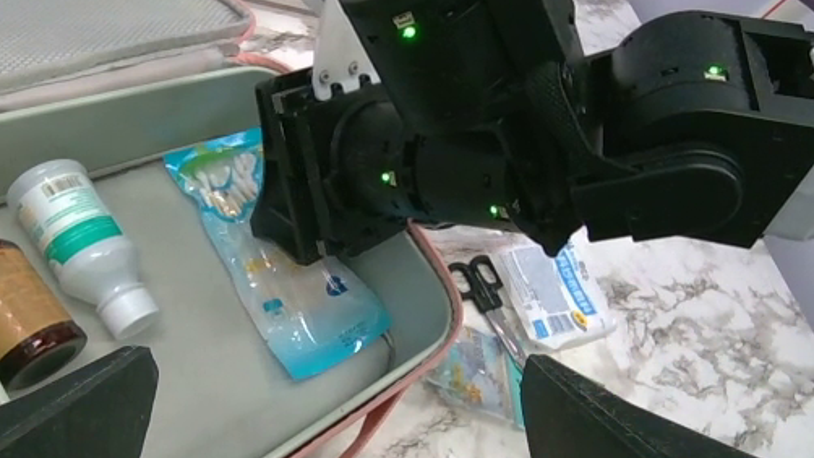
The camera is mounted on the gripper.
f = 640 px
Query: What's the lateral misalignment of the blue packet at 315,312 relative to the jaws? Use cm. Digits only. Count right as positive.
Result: -2
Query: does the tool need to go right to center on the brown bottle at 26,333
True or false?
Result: False.
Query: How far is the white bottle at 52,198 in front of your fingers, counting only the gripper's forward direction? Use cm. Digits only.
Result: 17
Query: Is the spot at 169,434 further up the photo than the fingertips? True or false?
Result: False.
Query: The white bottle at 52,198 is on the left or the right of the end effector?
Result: left
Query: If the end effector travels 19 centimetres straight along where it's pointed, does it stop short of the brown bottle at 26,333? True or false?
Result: False.
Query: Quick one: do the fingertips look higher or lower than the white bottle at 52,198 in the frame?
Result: Lower.
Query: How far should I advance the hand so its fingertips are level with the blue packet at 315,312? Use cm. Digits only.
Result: 18
